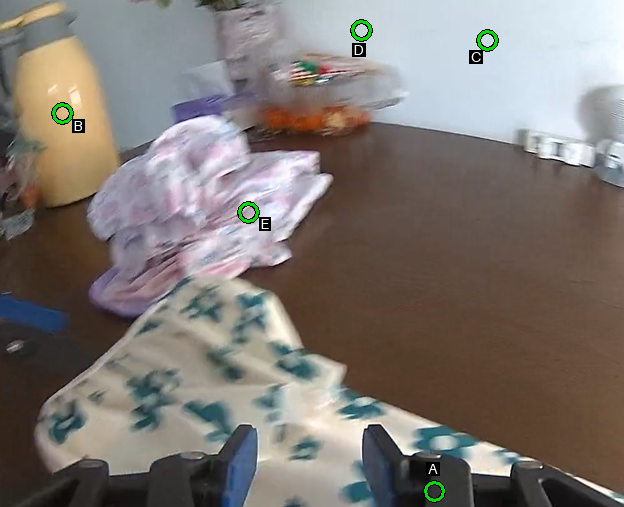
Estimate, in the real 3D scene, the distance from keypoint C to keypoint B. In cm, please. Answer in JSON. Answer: {"value_cm": 62.8}
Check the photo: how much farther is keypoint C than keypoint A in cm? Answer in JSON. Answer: {"value_cm": 54.4}
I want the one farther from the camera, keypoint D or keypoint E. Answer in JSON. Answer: {"value": "keypoint D"}
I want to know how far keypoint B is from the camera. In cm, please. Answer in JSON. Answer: {"value_cm": 58.6}
